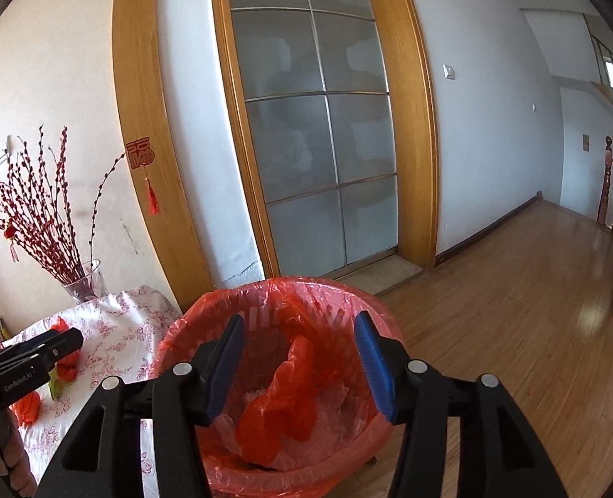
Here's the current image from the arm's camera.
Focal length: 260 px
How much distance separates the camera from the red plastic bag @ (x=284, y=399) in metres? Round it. 0.24
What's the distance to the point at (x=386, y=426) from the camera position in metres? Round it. 0.16
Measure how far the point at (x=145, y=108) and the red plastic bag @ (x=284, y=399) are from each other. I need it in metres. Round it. 0.84
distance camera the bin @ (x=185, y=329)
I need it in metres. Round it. 0.29
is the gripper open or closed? the gripper is open, with its fingers spread apart.
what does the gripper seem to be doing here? putting trash in a bin or taking it out
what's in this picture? a black gripper is held over a red basket lined with plastic, in a room with a wooden floor, a frosted glass door and a cloth-covered table holding a vase of red-budded branches.
